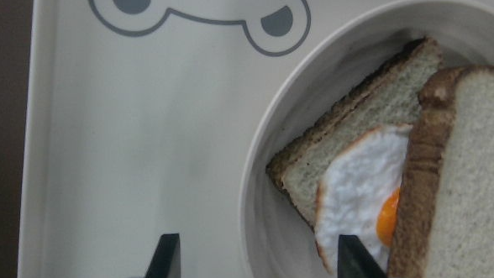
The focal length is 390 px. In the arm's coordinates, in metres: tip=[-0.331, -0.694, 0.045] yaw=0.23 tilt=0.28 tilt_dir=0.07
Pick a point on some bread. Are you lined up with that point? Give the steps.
Bread: at (385, 98)
Where the gripper would land: (228, 213)
Error right in the image ≈ 0.082 m
Error up in the image ≈ 0.059 m
Image right, in the arm's axes = (cos(yaw), sin(yaw)) = (cos(0.23), sin(0.23)) = (0.974, 0.228)
Image up, in the arm's axes = (-sin(yaw), cos(yaw)) = (-0.228, 0.974)
Move = error right × image right + error up × image up = 0.082 × (0.974, 0.228) + 0.059 × (-0.228, 0.974) = (0.066, 0.076) m
Target = tip + move = (-0.331, -0.694) + (0.066, 0.076) = (-0.265, -0.618) m
Distance to move = √(0.066² + 0.076²) = 0.101 m
Lined up (within 0.02 m)? 0.101 ≥ 0.02, so no
